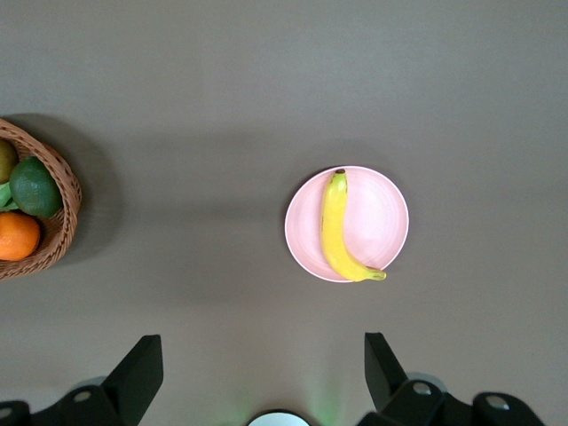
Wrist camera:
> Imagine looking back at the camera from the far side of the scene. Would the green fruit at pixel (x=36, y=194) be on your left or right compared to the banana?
Right
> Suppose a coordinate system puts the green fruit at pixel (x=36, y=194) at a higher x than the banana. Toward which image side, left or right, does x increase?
Left
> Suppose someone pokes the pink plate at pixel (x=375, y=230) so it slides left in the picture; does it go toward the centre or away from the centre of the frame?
Toward the centre
